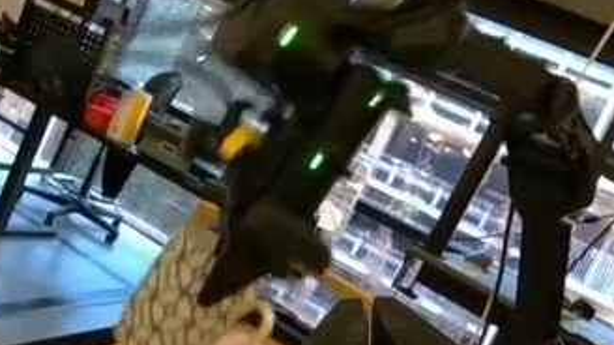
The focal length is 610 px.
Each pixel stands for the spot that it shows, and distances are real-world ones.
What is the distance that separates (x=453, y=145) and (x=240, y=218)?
9.590ft

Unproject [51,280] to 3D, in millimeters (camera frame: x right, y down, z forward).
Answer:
(-1167, 494, 2735)

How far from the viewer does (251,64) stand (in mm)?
399

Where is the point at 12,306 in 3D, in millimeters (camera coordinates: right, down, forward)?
(-1161, 528, 2346)

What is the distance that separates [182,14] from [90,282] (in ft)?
5.628

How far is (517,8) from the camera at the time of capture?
10.413 ft

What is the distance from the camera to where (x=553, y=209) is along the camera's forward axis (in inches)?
23.18

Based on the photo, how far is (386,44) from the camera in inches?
16.39

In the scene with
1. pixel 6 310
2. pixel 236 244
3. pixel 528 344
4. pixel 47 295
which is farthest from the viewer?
pixel 47 295

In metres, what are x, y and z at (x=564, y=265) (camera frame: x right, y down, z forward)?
(0.268, 0.097, 0.624)

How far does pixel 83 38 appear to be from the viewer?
91.68 inches

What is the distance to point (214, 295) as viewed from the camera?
1.457ft

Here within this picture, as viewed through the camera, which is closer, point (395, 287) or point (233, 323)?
point (233, 323)

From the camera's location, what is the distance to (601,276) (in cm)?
312.5

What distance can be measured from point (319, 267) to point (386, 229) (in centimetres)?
294.4

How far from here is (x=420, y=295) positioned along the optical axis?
1365mm

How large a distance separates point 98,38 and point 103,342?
1.992 meters

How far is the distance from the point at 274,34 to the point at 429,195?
293.5 centimetres

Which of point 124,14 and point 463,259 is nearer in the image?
point 463,259

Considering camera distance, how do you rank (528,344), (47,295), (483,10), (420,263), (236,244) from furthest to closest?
(483,10) > (47,295) > (420,263) > (528,344) > (236,244)

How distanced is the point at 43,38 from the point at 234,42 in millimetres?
2215

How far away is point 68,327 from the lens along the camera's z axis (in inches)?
94.65

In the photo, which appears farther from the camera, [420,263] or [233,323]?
[420,263]
